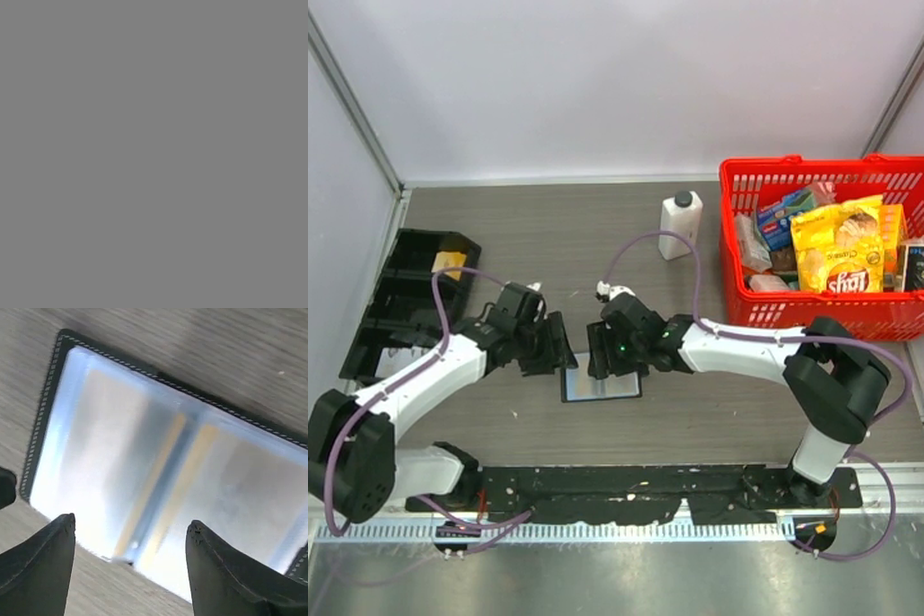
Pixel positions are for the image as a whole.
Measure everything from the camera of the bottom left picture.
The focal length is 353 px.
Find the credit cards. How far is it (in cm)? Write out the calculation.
Pixel: (108, 449)
Opposite edges: (145, 575), (224, 401)
Span in pixels = √((224 - 145)² + (575 - 401)²) = 191 px
Real span ≈ 9.9 cm
Depth = focal length × real span / span in pixels = 353 × 9.9 / 191 = 18.3 cm
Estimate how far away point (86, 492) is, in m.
0.19
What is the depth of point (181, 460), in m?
0.17
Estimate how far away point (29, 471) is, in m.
0.21
